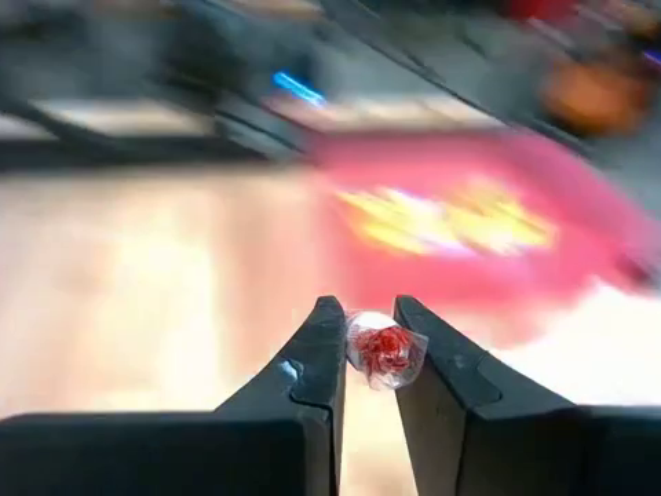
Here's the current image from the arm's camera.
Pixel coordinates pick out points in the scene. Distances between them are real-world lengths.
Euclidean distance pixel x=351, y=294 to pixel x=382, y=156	16 cm
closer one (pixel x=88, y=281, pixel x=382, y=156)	Pixel x=88, y=281
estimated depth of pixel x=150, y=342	33 cm
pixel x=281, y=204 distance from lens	49 cm
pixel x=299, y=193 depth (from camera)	51 cm
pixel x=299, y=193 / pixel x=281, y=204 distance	3 cm
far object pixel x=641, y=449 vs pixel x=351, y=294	Pixel x=351, y=294
